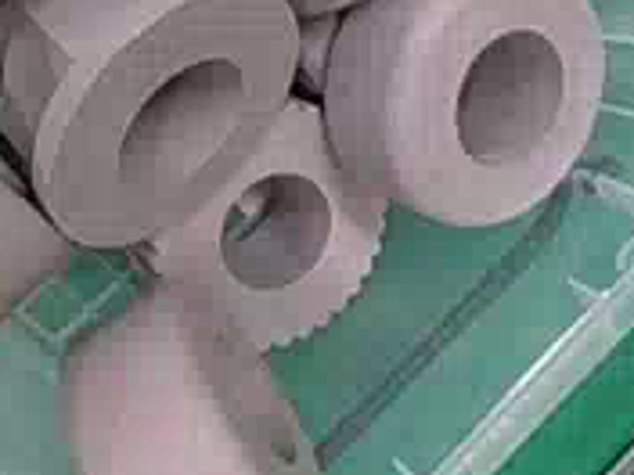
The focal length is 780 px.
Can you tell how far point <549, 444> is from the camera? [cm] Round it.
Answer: 55 cm
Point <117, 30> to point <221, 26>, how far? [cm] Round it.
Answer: 3 cm
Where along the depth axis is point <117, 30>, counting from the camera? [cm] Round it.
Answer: 20 cm
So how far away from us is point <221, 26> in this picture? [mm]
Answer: 219 mm
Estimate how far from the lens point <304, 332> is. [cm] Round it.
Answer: 34 cm
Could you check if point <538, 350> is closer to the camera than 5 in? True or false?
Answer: false
